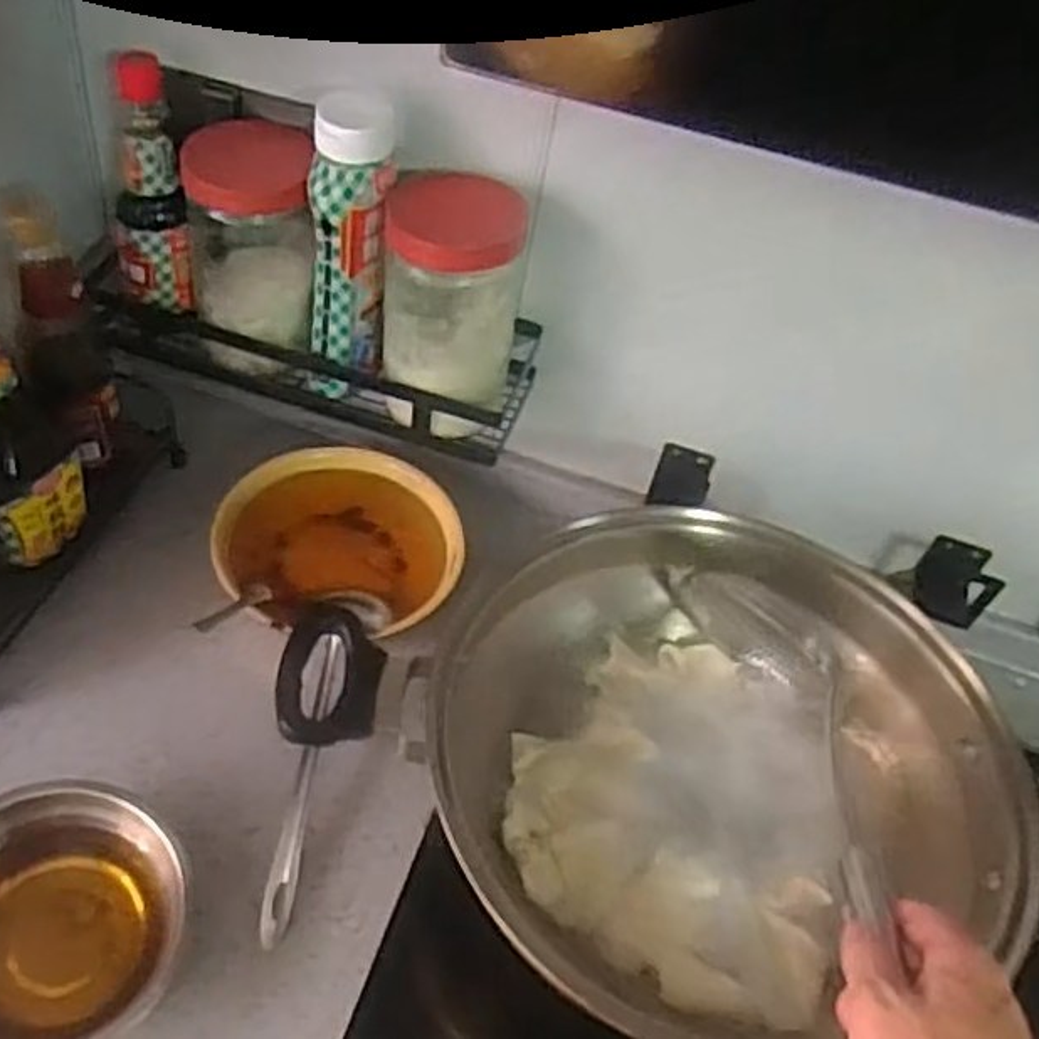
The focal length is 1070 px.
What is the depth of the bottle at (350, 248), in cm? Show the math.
Endpoints: (358, 90), (337, 364)
Physical size ≈ 19.5 cm
Size in the image = √((358 - 337)² + (364 - 90)²) = 275 px
Distance from the camera = focal length × physical size / size in the image = 1070 × 19.5 / 275 = 75.9 cm
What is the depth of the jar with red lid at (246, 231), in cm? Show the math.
Endpoints: (246, 118), (251, 375)
Physical size ≈ 19.3 cm
Size in the image = √((251 - 246)² + (375 - 118)²) = 257 px
Distance from the camera = focal length × physical size / size in the image = 1070 × 19.3 / 257 = 80.4 cm
